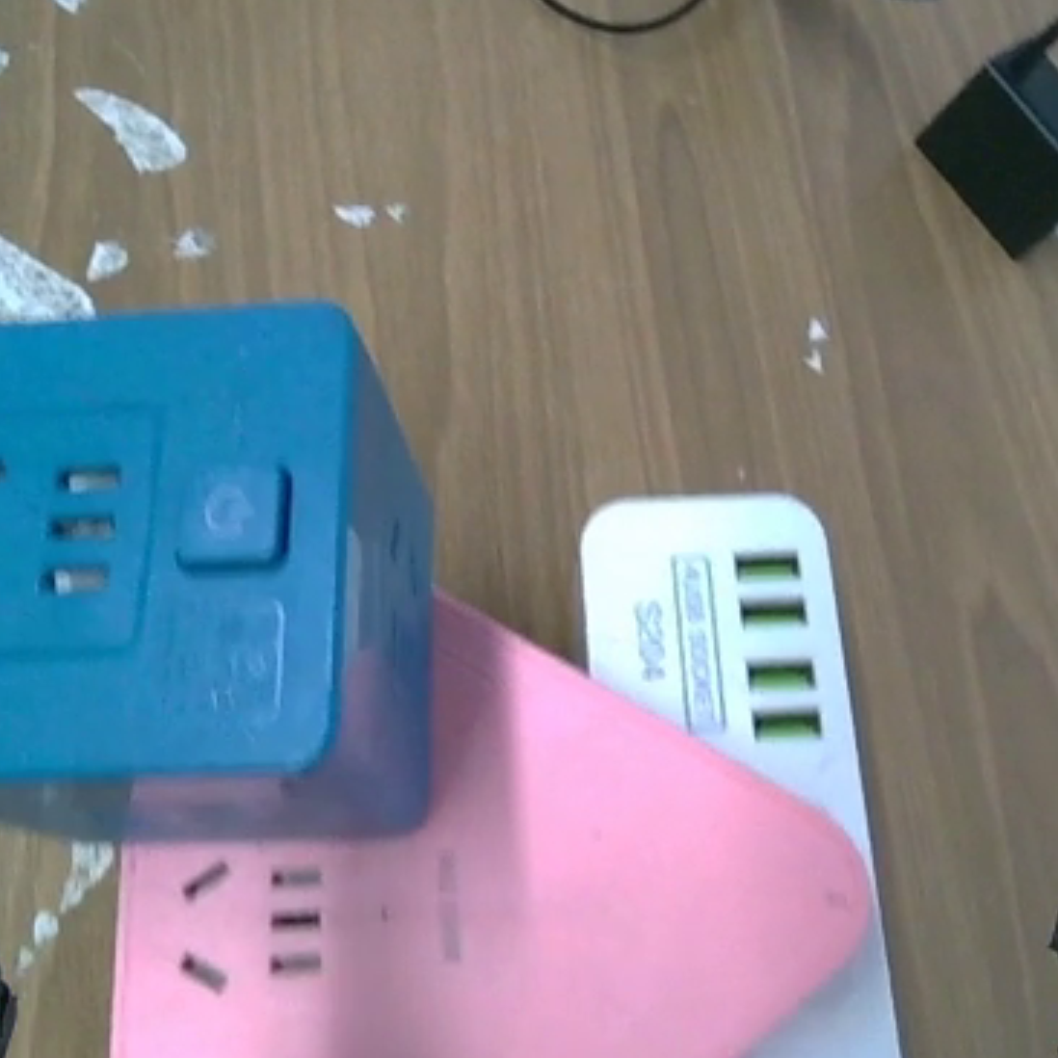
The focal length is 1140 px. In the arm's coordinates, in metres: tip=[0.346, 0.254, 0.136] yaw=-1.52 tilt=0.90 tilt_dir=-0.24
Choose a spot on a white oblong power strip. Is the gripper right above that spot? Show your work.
White oblong power strip: pixel (709, 594)
Spot straight below the gripper: (344, 979)
Error right in the picture ≈ 0.068 m
Error up in the picture ≈ 0.071 m
Picture right, in the arm's axes = (cos(yaw), sin(yaw)) = (cos(-1.52), sin(-1.52)) = (0.051, -0.999)
Picture up, in the arm's axes = (-sin(yaw), cos(yaw)) = (0.999, 0.051)
Move = error right × picture right + error up × picture up = 0.068 × (0.051, -0.999) + 0.071 × (0.999, 0.051) = (0.074, -0.064) m
Goal = tip + move = (0.346, 0.254) + (0.074, -0.064) = (0.420, 0.190) m
Length of the move = √(0.074² + (-0.064)²) = 0.098 m
Lined up (within 0.02 m)? 0.098 ≥ 0.02, so no
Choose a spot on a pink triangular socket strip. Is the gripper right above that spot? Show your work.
Pink triangular socket strip: pixel (414, 1042)
Spot straight below the gripper: (344, 979)
Error right in the picture ≈ 0.010 m
Error up in the picture ≈ -0.008 m
Picture right, in the arm's axes = (cos(yaw), sin(yaw)) = (cos(-1.52), sin(-1.52)) = (0.051, -0.999)
Picture up, in the arm's axes = (-sin(yaw), cos(yaw)) = (0.999, 0.051)
Move = error right × picture right + error up × picture up = 0.010 × (0.051, -0.999) + (-0.008) × (0.999, 0.051) = (-0.007, -0.010) m
Goal = tip + move = (0.346, 0.254) + (-0.007, -0.010) = (0.339, 0.244) m
Length of the move = √((-0.007)² + (-0.010)²) = 0.012 m
Lined up (within 0.02 m)? 0.012 < 0.02, so yes
